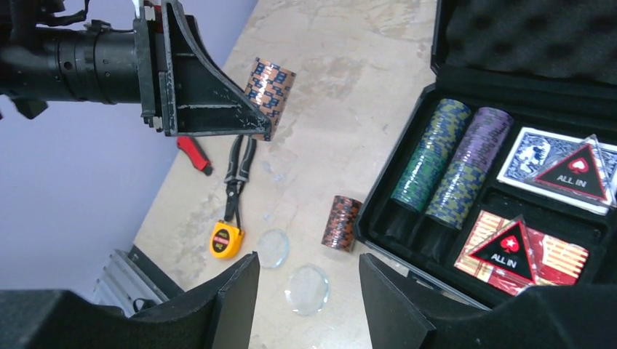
(1) If you measured straight from point (320, 19) to point (486, 276) with a ruler, what would you get?
Solution: Around 546 millimetres.
(2) Taking depth into account, what's the distance between point (330, 48) and point (602, 186)?
Solution: Looks like 453 millimetres.
(3) Is point (320, 19) nearer to the camera than point (562, 229), or the other way round?
Solution: It looks like point (562, 229) is nearer.
(4) Does point (486, 276) fall at a range of less than 500 millimetres from the camera?
Solution: Yes.
(5) At what distance from the camera does point (186, 244) appear?
Solution: I'd say 600 millimetres.
(6) point (330, 48) or point (387, 288) nearer to camera
Solution: Point (387, 288), it seems.
(7) I want to know how far point (602, 186) is from the camera.
Solution: Close to 277 millimetres.
(8) How far do you reckon point (387, 288) is from point (186, 244)?
Solution: About 580 millimetres.
